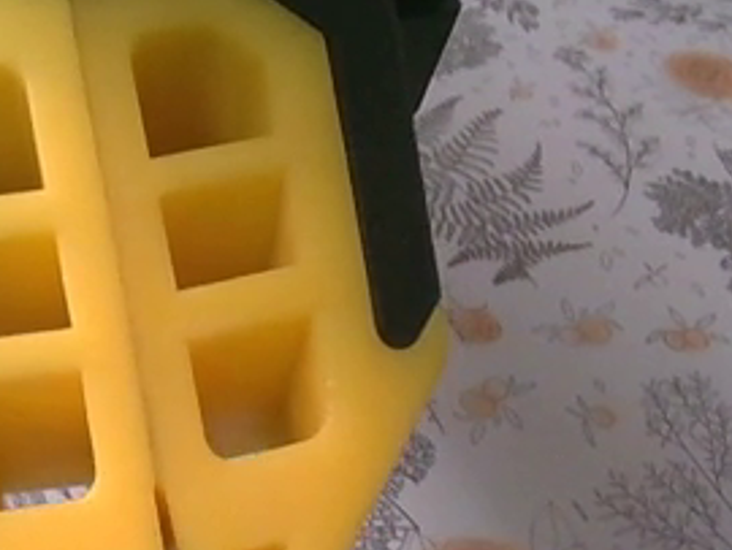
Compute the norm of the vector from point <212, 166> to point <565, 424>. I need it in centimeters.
31.1 centimeters.

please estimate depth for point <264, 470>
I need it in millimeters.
84 millimeters.

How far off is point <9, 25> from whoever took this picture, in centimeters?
8.1 centimeters.

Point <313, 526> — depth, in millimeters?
85 millimeters.

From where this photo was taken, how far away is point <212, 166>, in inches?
3.3 inches.

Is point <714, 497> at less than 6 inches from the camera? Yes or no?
No.

